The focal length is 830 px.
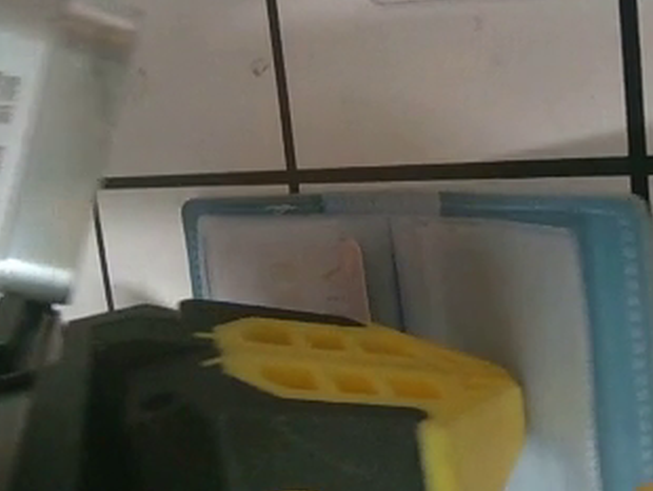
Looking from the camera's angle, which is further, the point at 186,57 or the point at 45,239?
the point at 186,57

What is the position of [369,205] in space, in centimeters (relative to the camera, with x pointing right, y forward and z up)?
(1.1, 20.6, 1.0)

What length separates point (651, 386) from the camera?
0.493 feet

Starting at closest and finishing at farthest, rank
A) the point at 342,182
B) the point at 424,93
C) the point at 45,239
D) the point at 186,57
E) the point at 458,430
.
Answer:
1. the point at 45,239
2. the point at 458,430
3. the point at 424,93
4. the point at 342,182
5. the point at 186,57

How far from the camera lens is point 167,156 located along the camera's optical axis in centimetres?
26.6

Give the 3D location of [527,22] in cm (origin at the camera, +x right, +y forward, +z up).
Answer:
(4.2, 17.0, 4.7)

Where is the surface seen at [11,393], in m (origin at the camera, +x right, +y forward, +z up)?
(-0.050, 0.145, -0.024)

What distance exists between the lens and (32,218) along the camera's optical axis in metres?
0.12

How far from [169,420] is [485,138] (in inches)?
3.61

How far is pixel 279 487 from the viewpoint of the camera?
0.14 metres

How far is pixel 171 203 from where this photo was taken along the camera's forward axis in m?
0.27

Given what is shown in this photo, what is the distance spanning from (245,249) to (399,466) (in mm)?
113

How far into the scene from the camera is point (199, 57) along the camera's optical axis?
0.808 feet

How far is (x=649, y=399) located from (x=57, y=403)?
10.2 cm

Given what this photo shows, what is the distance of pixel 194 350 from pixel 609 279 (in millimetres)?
78

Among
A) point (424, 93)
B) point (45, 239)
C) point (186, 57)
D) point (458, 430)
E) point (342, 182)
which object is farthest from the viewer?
point (186, 57)

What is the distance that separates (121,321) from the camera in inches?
6.48

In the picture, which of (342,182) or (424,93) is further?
(342,182)

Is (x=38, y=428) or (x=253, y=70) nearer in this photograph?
(x=38, y=428)

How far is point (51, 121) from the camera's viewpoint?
0.12 meters

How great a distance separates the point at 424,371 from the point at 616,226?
0.155ft

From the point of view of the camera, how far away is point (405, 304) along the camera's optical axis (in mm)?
197

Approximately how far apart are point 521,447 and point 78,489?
3.64 inches
